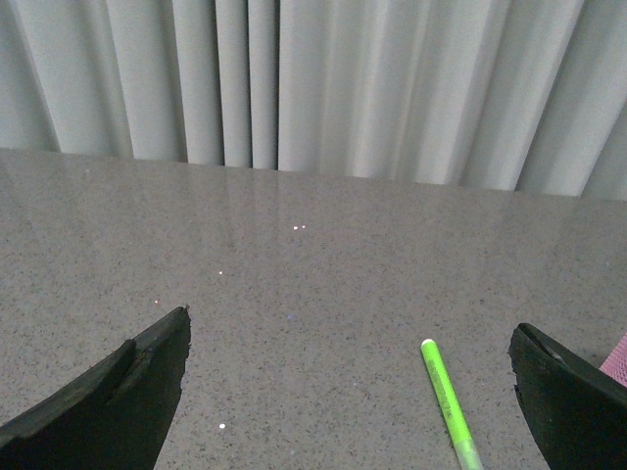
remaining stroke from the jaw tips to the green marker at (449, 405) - 12.9 centimetres
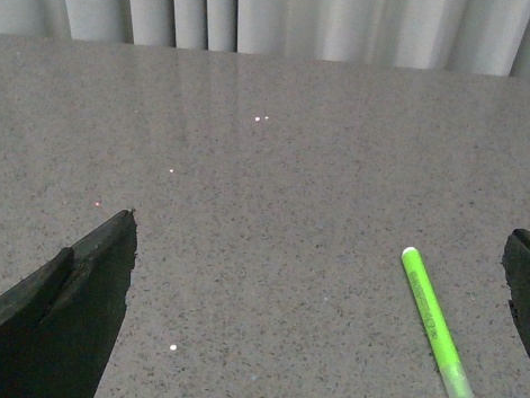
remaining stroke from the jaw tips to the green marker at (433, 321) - 13.0 centimetres
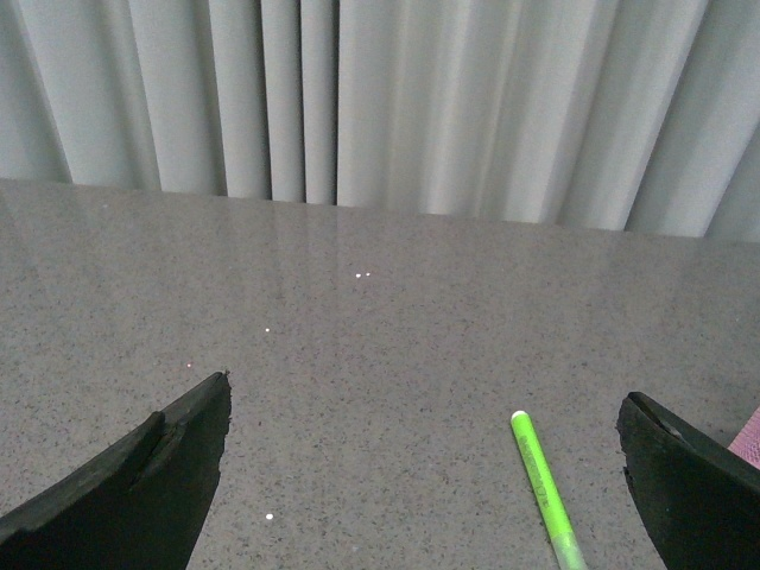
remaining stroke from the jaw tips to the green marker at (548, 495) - 12.6 centimetres
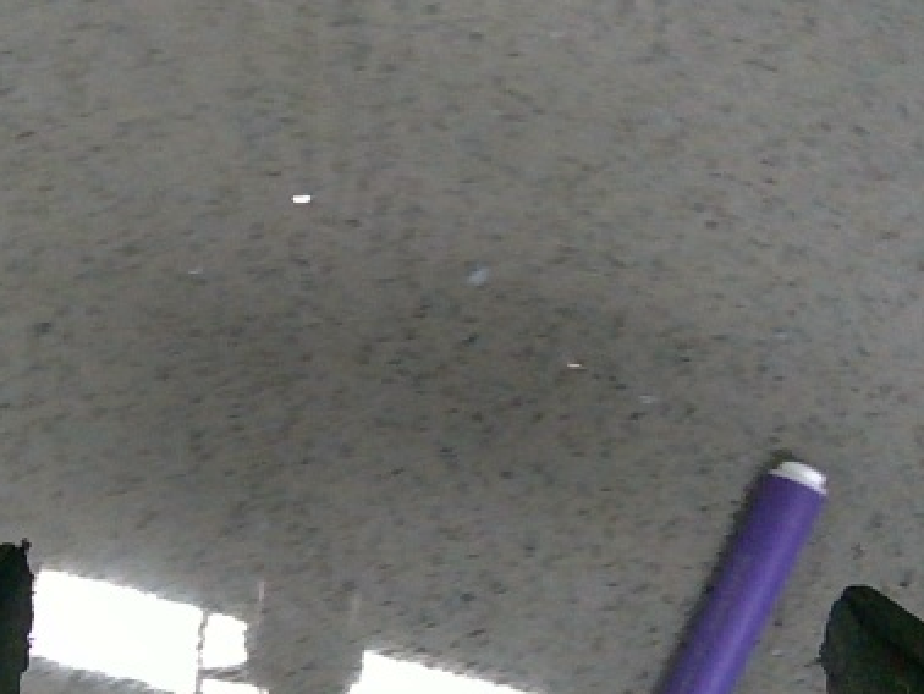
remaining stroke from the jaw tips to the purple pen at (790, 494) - 13.4 centimetres
